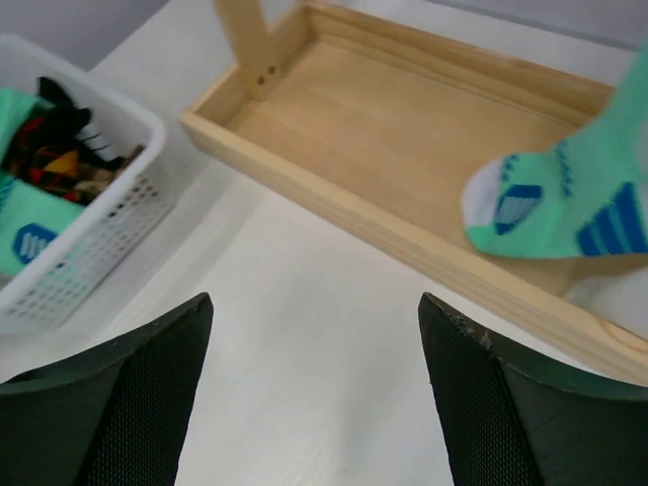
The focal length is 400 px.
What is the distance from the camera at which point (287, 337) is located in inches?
14.26

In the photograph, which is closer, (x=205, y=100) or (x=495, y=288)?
(x=495, y=288)

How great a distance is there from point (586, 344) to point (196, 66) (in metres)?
0.57

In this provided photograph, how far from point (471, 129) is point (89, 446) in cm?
44.0

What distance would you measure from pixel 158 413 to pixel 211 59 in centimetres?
56.9

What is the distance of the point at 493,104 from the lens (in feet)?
1.43

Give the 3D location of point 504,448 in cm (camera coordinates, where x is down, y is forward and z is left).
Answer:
(4.2, 8.2, -3.8)

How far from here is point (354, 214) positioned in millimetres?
356

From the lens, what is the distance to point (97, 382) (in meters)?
0.07

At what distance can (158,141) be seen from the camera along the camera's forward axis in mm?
358

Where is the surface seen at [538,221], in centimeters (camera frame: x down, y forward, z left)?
(-1.9, 29.2, -15.9)

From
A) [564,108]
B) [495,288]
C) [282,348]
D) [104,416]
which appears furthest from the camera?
[564,108]

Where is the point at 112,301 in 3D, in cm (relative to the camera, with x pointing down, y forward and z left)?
(5.7, 41.0, 22.0)

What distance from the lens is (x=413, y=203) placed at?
39.9 centimetres

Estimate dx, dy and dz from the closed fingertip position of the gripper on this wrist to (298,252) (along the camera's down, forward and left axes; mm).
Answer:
(-14, 250, 22)

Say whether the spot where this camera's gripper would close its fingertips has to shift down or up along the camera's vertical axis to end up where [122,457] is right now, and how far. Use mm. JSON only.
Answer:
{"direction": "down", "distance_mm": 25}

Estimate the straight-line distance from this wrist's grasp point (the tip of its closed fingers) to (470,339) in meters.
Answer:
0.06

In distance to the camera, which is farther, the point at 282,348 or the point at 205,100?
the point at 205,100

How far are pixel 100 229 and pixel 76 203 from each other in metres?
0.06

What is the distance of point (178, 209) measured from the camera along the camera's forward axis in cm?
45.1

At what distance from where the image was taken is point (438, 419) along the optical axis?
311 mm

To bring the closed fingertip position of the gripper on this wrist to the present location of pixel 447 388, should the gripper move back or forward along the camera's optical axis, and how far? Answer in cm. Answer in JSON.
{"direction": "back", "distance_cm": 2.8}

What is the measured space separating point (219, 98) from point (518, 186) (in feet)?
1.11

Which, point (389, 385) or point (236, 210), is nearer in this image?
point (389, 385)

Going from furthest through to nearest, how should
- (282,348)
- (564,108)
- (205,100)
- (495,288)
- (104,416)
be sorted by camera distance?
(205,100), (564,108), (282,348), (495,288), (104,416)

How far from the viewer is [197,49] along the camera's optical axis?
580 mm

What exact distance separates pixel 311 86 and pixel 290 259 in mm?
237
